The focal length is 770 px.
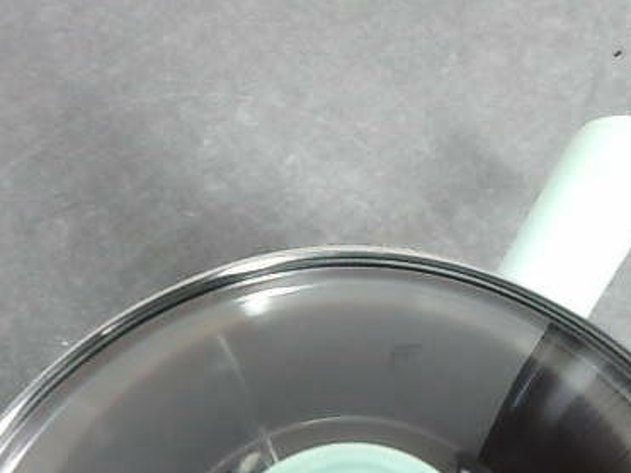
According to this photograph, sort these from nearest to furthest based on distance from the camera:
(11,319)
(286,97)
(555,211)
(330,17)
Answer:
(555,211)
(11,319)
(286,97)
(330,17)

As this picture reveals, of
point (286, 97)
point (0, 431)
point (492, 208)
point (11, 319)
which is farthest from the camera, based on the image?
point (286, 97)

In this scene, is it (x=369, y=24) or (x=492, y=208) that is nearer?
(x=492, y=208)

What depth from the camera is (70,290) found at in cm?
33.7

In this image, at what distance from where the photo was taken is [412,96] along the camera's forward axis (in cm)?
38.7

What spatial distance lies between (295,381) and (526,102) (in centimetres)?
25.0

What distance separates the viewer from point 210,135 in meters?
0.38

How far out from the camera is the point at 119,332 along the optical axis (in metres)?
0.17

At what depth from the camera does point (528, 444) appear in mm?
171

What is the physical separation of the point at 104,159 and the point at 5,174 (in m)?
0.04

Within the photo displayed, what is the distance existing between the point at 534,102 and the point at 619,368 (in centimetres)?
24.0

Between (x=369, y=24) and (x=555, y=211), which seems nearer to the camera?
(x=555, y=211)

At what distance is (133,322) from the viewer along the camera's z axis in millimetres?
173

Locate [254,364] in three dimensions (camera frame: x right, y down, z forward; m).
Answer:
(-0.014, 0.030, 0.180)

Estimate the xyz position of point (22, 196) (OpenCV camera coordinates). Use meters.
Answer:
(-0.133, -0.018, 0.363)

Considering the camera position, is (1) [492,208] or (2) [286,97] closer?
(1) [492,208]

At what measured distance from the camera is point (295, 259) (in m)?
0.18

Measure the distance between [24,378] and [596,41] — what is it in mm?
317

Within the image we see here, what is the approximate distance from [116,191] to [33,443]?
0.706ft

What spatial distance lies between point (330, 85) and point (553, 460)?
261 millimetres

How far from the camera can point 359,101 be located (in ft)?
1.27

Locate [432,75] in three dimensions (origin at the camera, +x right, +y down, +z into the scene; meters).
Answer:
(0.059, -0.080, 0.394)

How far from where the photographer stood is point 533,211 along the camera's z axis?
22.2 centimetres
